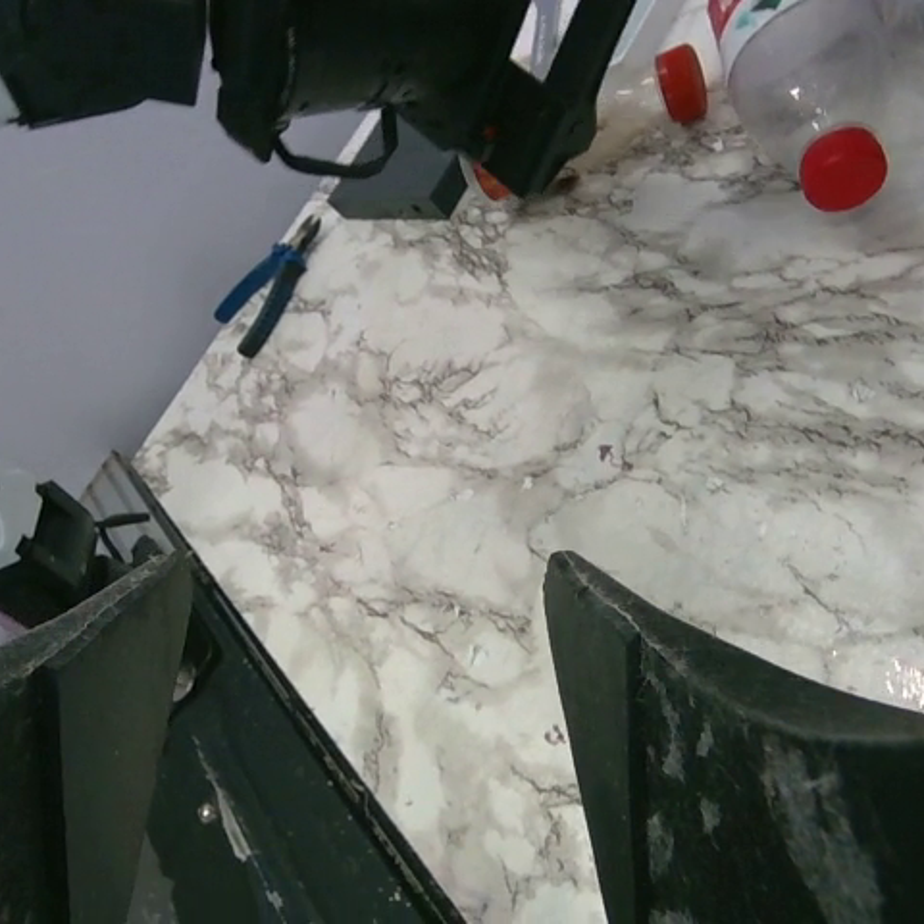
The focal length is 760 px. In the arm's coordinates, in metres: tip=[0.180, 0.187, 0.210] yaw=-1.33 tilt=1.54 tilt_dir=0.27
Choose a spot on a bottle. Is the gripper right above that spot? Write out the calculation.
Bottle: at (805, 62)
Going straight down, the gripper lands at: (743, 782)
Gap right in the image ≈ 0.132 m
Gap up in the image ≈ 0.281 m
Image right, in the arm's axes = (cos(yaw), sin(yaw)) = (cos(-1.33), sin(-1.33)) = (0.238, -0.971)
Image up, in the arm's axes = (-sin(yaw), cos(yaw)) = (0.971, 0.238)
Move = gap right × image right + gap up × image up = 0.132 × (0.238, -0.971) + 0.281 × (0.971, 0.238) = (0.304, -0.061) m
New position = tip + move = (0.180, 0.187) + (0.304, -0.061) = (0.484, 0.126) m
Length of the move = √(0.304² + (-0.061)²) = 0.310 m
Lined up (within 0.02 m)? 0.310 ≥ 0.02, so no
